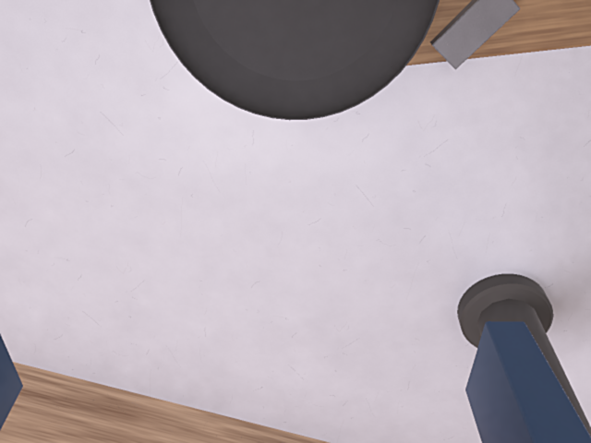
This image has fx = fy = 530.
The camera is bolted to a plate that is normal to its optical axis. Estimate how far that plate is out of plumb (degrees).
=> 60 deg.
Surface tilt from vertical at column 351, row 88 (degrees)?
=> 59 deg.
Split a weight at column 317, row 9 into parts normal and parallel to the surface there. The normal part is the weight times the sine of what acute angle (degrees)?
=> 90 deg.
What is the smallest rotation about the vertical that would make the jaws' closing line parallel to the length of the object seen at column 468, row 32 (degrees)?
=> 49 deg.
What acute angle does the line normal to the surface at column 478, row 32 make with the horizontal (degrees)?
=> 90 deg.
